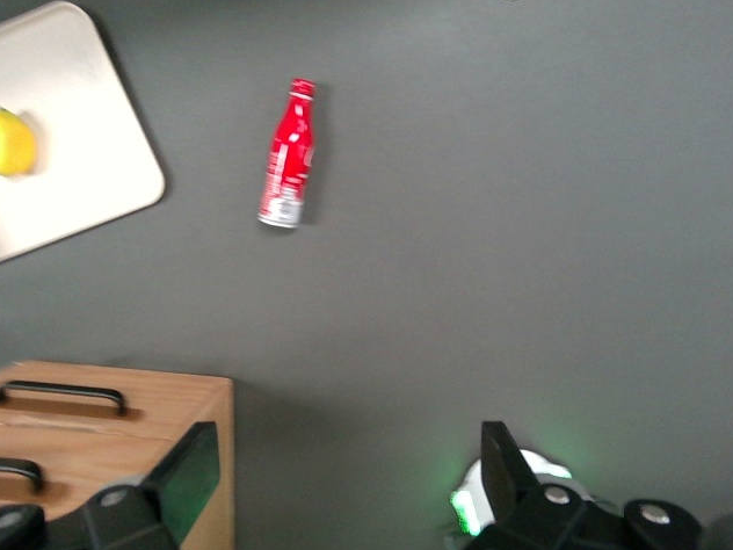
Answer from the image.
Q: Measure how far point x=349, y=214 and point x=400, y=391 are from each other. [millimeters] Reply in plain English.
A: Point x=349, y=214 and point x=400, y=391 are 280 mm apart.
Q: For this image, determine the depth of point x=349, y=214. [millimeters] Reply in plain English.
A: From the viewpoint of this photo, point x=349, y=214 is 626 mm away.
Q: Are the camera and point x=400, y=391 separated by more than 300 mm? (yes/no)
A: Yes.
Q: Distance from camera to point x=595, y=269: does it exceed 300 mm? (yes/no)
A: Yes.
